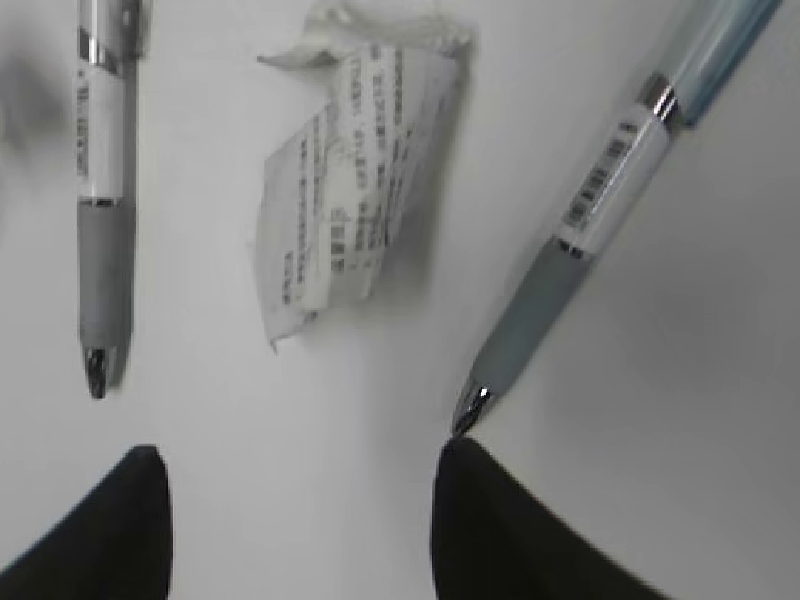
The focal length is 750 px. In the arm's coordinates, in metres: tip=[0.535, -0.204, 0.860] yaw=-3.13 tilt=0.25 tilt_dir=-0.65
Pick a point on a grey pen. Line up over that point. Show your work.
Grey pen: pixel (113, 30)
Where the gripper would land: (359, 355)
Error right in the image ≈ -0.059 m
Error up in the image ≈ 0.080 m
Image right, in the arm's axes = (cos(yaw), sin(yaw)) = (cos(-3.13), sin(-3.13)) = (-1.000, -0.012)
Image up, in the arm's axes = (-sin(yaw), cos(yaw)) = (0.012, -1.000)
Move = error right × image right + error up × image up = -0.059 × (-1.000, -0.012) + 0.080 × (0.012, -1.000) = (0.060, -0.079) m
New position = tip + move = (0.535, -0.204) + (0.060, -0.079) = (0.595, -0.283) m
Length of the move = √(0.060² + (-0.079)²) = 0.099 m
Lined up before moving (within 0.02 m)? 0.099 ≥ 0.02, so no
